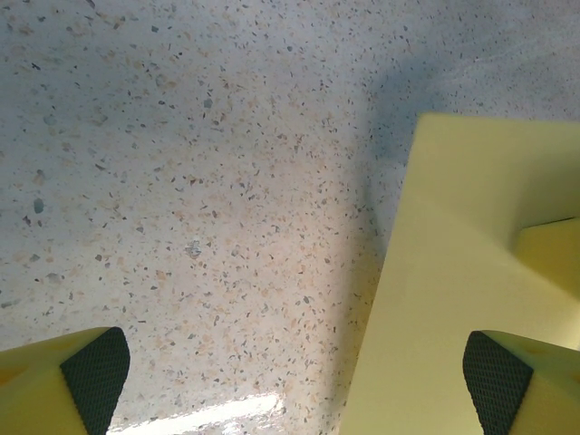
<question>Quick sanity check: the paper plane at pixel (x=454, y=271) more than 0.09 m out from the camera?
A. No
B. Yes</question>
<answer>B.</answer>
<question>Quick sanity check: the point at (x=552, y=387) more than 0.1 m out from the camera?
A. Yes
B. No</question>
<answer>B.</answer>
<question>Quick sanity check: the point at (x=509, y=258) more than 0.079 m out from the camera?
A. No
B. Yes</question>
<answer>B.</answer>
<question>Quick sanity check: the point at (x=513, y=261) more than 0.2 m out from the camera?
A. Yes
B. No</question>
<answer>B.</answer>
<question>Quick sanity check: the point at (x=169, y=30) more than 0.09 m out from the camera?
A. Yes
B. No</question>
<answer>A.</answer>
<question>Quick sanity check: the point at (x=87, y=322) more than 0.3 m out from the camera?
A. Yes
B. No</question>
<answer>B.</answer>
